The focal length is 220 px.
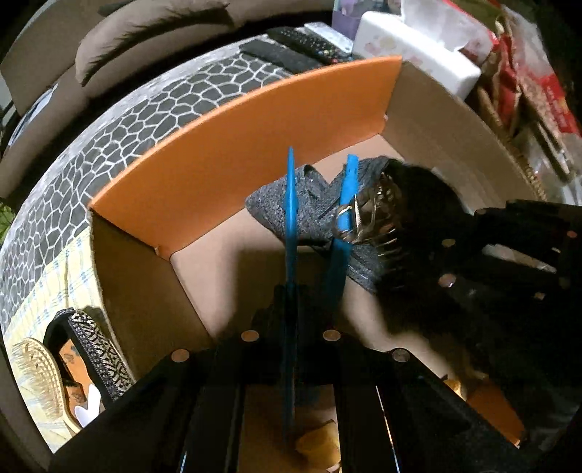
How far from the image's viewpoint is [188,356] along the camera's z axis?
0.07 m

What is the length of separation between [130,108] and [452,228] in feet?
1.30

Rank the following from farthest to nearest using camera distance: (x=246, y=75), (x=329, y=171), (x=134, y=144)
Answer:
(x=246, y=75), (x=134, y=144), (x=329, y=171)

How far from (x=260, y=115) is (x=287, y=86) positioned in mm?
22

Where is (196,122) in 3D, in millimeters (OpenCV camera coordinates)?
(-44, -53, 91)

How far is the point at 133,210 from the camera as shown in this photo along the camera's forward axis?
102 millimetres

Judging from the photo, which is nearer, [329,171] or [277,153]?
[277,153]

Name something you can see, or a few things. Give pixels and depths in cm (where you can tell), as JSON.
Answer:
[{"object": "hairbrush", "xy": [36, 378]}, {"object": "black patterned tray", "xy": [95, 349]}, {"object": "grey knitted cloth", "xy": [312, 215], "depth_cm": 13.9}, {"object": "cardboard box", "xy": [254, 145], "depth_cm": 12.4}]

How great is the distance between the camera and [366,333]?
0.486ft

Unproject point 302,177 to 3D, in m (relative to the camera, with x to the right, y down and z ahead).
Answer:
(0.009, -0.037, 0.142)

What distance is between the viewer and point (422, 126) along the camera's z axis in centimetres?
15.3

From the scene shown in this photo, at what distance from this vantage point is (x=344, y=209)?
0.15 meters

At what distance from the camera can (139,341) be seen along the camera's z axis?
7.3 centimetres

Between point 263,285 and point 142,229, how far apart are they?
3.61 inches

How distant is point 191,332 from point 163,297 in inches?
1.13

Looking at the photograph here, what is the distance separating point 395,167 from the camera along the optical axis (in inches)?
5.48

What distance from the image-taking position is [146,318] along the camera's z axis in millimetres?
89

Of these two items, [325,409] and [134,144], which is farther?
[134,144]
